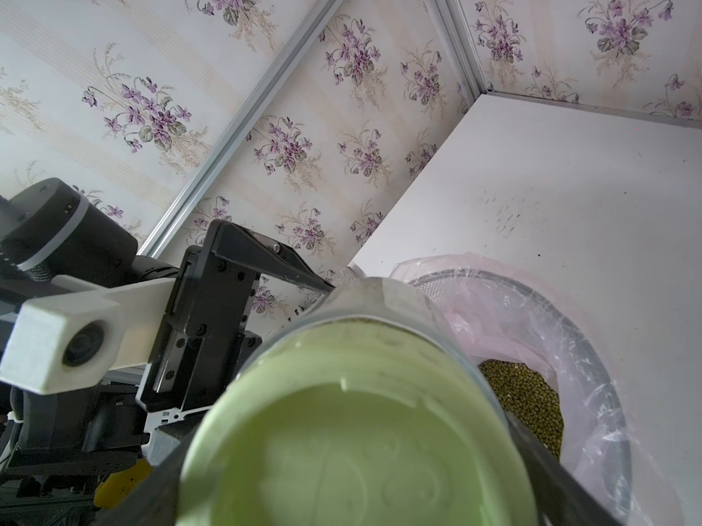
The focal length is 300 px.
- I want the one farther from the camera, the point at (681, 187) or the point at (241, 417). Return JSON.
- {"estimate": "point at (681, 187)"}
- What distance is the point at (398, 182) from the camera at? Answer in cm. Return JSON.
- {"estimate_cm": 81.2}
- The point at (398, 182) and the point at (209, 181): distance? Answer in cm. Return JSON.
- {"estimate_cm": 47.1}
